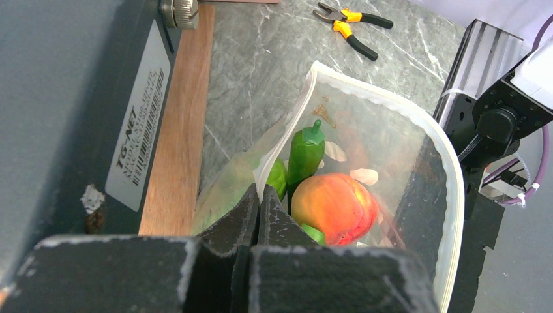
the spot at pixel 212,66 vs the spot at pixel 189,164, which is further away The spot at pixel 212,66
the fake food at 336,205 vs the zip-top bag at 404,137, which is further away The fake food
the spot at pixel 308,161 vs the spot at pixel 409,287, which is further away The spot at pixel 308,161
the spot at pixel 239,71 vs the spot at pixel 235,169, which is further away The spot at pixel 239,71
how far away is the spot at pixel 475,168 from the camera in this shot 388 mm
